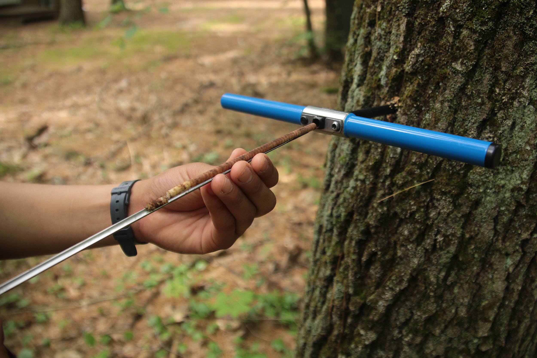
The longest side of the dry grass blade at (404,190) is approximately 4.8 cm.
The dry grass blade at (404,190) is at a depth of 32.6 cm.
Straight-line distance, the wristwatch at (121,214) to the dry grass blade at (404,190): 24.4 cm.
